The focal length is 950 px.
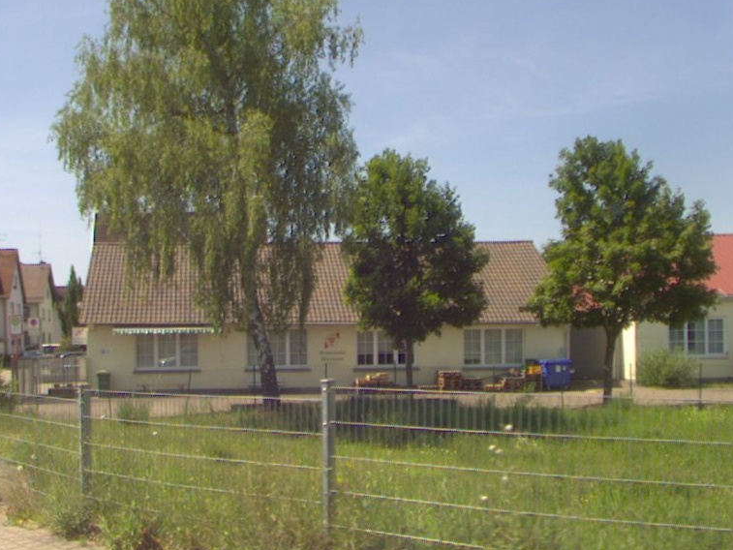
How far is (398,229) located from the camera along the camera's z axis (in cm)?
2897

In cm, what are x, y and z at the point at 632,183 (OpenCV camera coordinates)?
(800, -263, 3043)

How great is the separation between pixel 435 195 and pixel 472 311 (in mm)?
3660

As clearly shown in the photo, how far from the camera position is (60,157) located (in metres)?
26.5

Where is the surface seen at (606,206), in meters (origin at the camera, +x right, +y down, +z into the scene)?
(7.08, -1.90, 29.69)

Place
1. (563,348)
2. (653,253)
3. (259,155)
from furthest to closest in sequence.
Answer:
(563,348)
(653,253)
(259,155)

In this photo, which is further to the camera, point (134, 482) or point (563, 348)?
point (563, 348)

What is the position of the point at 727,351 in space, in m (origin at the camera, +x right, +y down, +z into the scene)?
(15.58, 3.29, 43.34)

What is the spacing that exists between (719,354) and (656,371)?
3558 millimetres

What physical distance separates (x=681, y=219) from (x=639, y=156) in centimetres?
224

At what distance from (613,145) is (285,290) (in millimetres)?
12779

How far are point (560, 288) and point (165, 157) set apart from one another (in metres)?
14.2

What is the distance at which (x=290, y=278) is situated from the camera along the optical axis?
82.8ft

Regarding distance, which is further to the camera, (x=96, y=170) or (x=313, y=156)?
(x=96, y=170)

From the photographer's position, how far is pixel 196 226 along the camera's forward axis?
2303 centimetres

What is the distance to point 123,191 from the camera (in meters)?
21.4

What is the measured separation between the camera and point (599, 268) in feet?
94.6

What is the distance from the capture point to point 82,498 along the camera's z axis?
688cm

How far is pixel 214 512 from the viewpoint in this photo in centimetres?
608

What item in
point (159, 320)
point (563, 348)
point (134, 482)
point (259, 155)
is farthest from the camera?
point (563, 348)

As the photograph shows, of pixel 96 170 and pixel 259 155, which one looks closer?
pixel 259 155

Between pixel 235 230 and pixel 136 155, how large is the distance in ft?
10.2

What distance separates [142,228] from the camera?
22.7m
